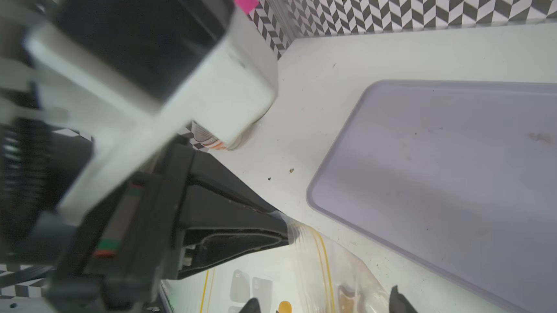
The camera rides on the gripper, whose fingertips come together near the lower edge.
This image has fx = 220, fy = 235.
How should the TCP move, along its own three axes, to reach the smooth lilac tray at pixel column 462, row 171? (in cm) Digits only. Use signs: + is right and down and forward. [+20.3, +2.7, +19.9]
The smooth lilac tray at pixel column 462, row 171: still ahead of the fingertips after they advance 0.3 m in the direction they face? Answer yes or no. no
